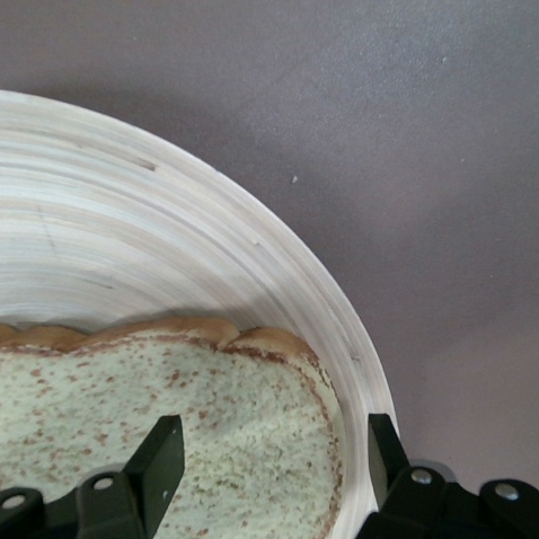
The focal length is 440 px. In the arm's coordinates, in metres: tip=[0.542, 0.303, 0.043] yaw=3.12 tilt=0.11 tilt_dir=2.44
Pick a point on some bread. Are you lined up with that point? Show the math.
Bread: pixel (64, 400)
Going straight down, the gripper lands at: (275, 430)
Gap right in the picture ~ -0.077 m
Gap up in the picture ~ 0.013 m
Picture right, in the arm's axes = (cos(yaw), sin(yaw)) = (cos(3.12), sin(3.12)) = (-1.000, 0.022)
Picture up, in the arm's axes = (-sin(yaw), cos(yaw)) = (-0.022, -1.000)
Move = gap right * picture right + gap up * picture up = -0.077 * (-1.000, 0.022) + 0.013 * (-0.022, -1.000) = (0.077, -0.015) m
Target = tip + move = (0.542, 0.303) + (0.077, -0.015) = (0.619, 0.288) m
Distance to move = sqrt(0.077**2 + (-0.015)**2) = 0.078 m
Lined up (within 0.02 m)? 0.078 >= 0.02, so no
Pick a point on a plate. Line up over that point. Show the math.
Plate: pixel (81, 222)
Going straight down, the gripper lands at: (275, 430)
Gap right in the picture ~ -0.067 m
Gap up in the picture ~ 0.079 m
Picture right, in the arm's axes = (cos(yaw), sin(yaw)) = (cos(3.12), sin(3.12)) = (-1.000, 0.022)
Picture up, in the arm's axes = (-sin(yaw), cos(yaw)) = (-0.022, -1.000)
Move = gap right * picture right + gap up * picture up = -0.067 * (-1.000, 0.022) + 0.079 * (-0.022, -1.000) = (0.065, -0.080) m
Target = tip + move = (0.542, 0.303) + (0.065, -0.080) = (0.607, 0.223) m
Distance to move = sqrt(0.065**2 + (-0.080)**2) = 0.103 m
Lined up already (within 0.02 m)? 0.103 >= 0.02, so no
